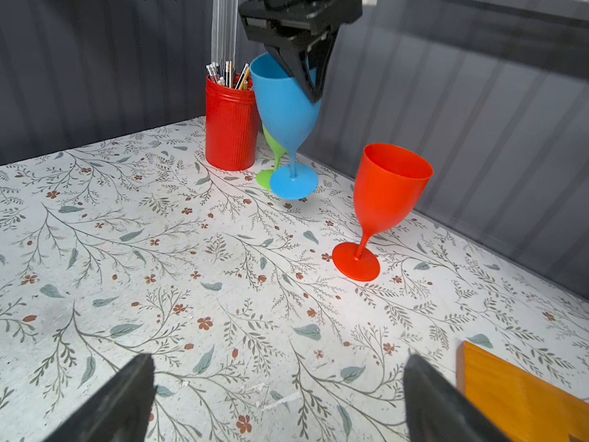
<question>Which side would I find the tabletop covering on relative to my fingers, left or right? Reply in plain English.</question>
<answer>Left, I think.</answer>
<question>If I wanted my jaws lined up with the red plastic goblet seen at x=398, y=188, how far would I slide sideways? Reply in plain English.</question>
<answer>Roughly 13.8 cm right for the red plastic goblet.</answer>
<question>Range to the tabletop covering? Reply in plain English.</question>
<answer>The camera is 36.4 cm from the tabletop covering.</answer>
